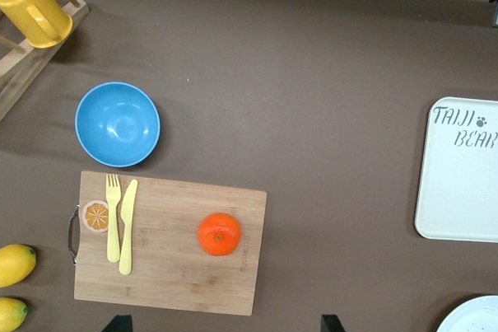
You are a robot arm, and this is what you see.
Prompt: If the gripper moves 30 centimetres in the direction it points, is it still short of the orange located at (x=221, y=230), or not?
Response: Yep.

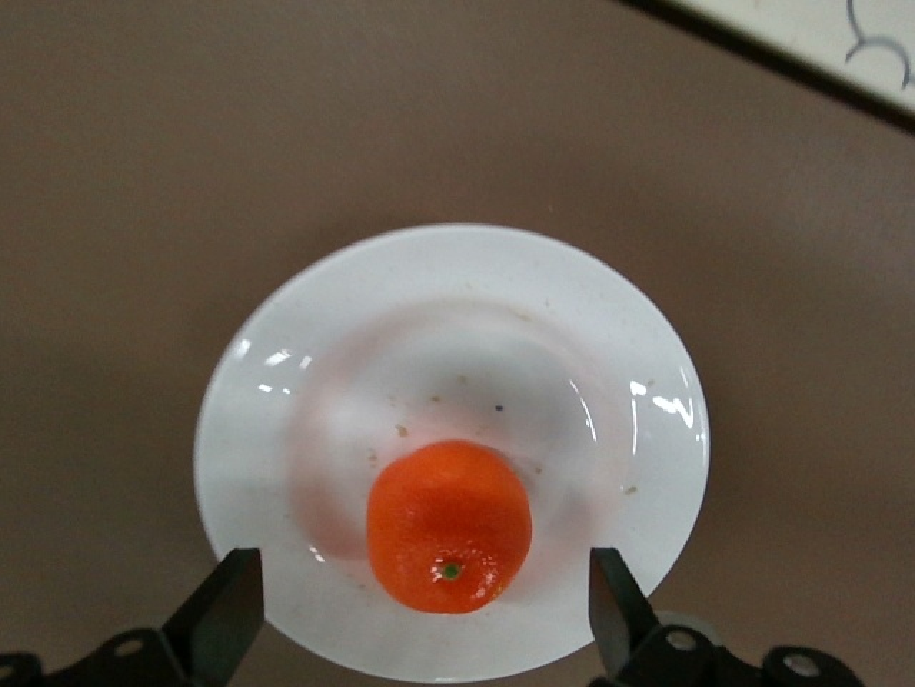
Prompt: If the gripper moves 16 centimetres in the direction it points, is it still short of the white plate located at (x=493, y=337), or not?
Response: Nope.

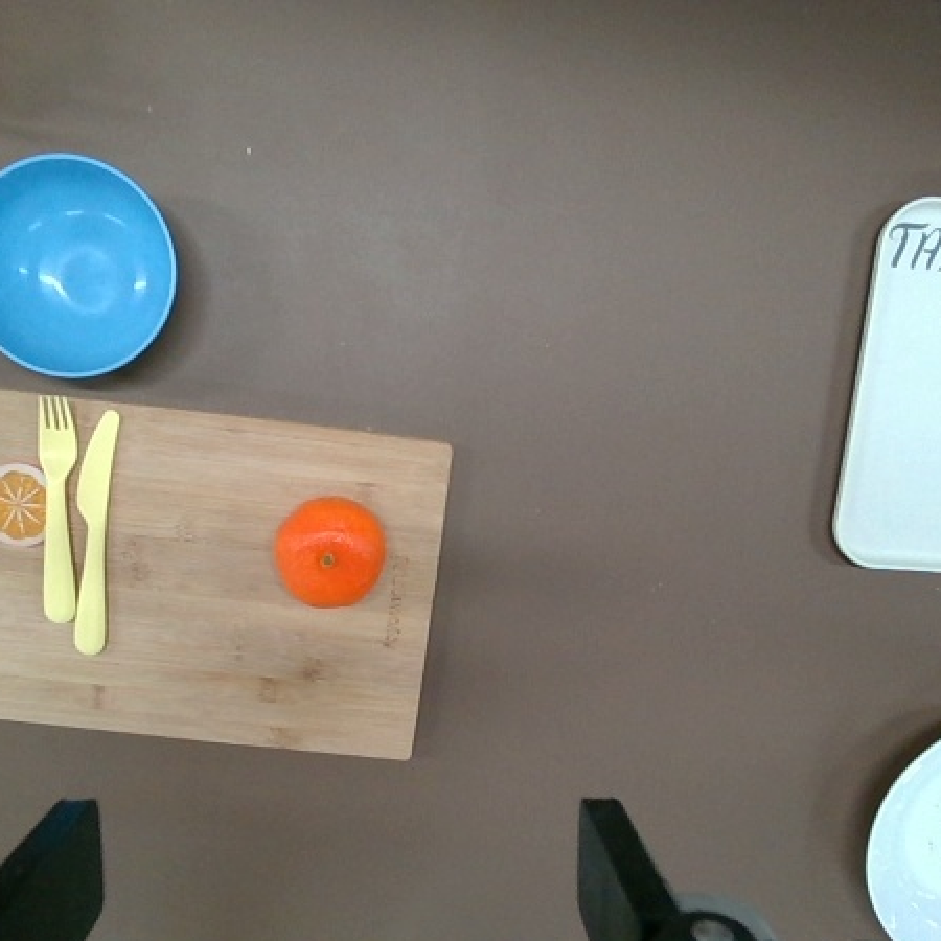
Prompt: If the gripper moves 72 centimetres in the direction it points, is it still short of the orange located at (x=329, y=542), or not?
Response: Nope.

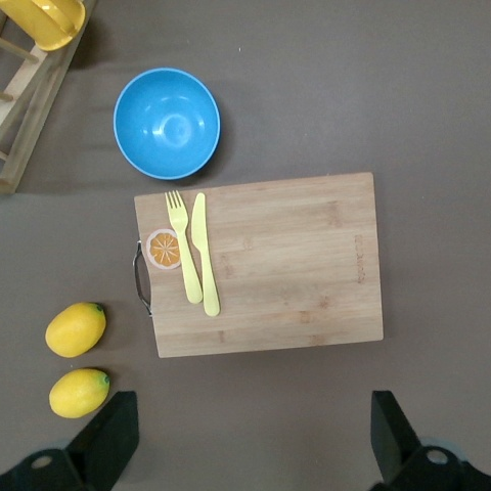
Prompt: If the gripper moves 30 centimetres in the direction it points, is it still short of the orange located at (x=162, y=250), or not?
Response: Yep.

